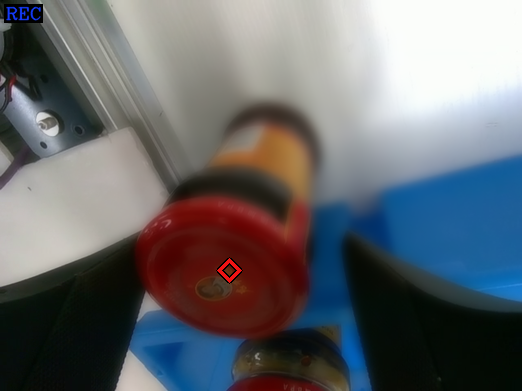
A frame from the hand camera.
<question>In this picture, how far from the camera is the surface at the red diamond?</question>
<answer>4.4 inches.</answer>
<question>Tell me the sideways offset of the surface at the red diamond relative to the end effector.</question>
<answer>Left: 0.2 inches.</answer>
